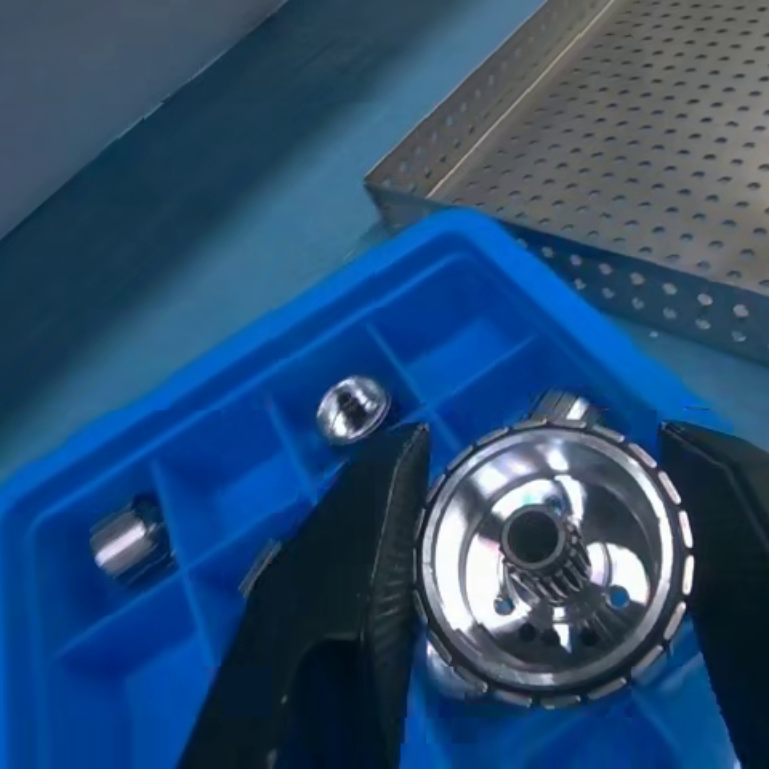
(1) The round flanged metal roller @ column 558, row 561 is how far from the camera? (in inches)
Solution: 3.2 inches
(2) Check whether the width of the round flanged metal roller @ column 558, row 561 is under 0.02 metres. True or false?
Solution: false
